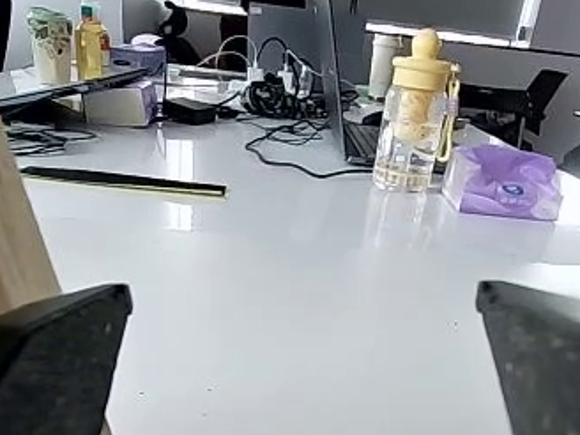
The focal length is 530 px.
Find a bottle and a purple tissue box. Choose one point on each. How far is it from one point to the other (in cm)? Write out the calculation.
Bottle: pixel (425, 85), depth ≈ 63.7 cm
Purple tissue box: pixel (492, 181), depth ≈ 62.4 cm
Difference across the image ≈ 13.8 cm
Depth difference = 63.7 - 62.4 = 1.3 cm
Straight-line distance = √(difference across the image² + depth difference²) = √(13.8² + 1.3²) = 13.9 cm
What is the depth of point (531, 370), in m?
0.082
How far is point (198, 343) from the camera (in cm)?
30.8
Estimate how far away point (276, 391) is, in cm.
27.6
